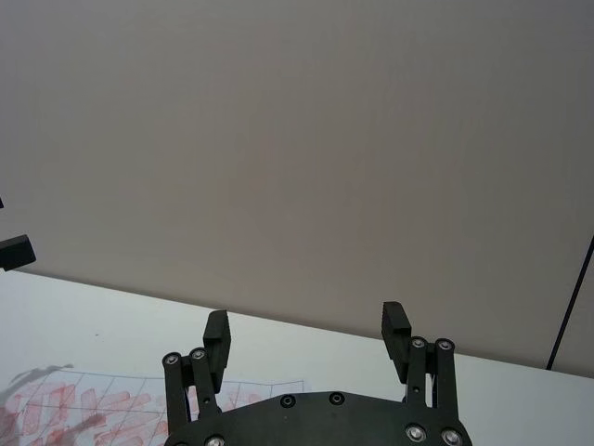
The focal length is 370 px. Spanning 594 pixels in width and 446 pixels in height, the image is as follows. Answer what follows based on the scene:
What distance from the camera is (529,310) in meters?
0.359

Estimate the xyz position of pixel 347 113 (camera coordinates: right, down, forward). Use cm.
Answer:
(4.6, -10.1, 33.9)

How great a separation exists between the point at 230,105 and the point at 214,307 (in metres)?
0.258

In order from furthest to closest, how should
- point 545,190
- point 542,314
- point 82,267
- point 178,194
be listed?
point 82,267
point 178,194
point 542,314
point 545,190

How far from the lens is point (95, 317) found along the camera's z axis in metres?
0.438

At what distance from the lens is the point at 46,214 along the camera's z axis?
506 mm

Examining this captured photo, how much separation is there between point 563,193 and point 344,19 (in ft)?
0.786

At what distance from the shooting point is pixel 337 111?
341mm

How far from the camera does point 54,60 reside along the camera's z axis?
40.5 cm

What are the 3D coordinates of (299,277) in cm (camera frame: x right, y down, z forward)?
(0.2, 6.3, 42.6)

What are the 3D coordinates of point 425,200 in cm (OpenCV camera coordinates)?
(12.2, -2.2, 34.8)

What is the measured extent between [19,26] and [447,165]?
47.7cm

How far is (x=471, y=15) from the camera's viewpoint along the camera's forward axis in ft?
0.924

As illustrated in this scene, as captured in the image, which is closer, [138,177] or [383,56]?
[383,56]

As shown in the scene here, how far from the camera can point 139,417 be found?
0.330 m

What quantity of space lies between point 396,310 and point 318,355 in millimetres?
261

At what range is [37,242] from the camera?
1.747 ft

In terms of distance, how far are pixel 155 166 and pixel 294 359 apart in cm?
27.1

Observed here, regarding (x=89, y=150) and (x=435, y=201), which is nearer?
(x=435, y=201)

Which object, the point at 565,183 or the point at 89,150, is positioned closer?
the point at 565,183

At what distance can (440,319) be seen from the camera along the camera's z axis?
0.392m

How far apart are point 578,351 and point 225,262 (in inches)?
15.25

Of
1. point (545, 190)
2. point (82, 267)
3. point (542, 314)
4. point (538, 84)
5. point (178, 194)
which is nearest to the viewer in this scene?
point (538, 84)
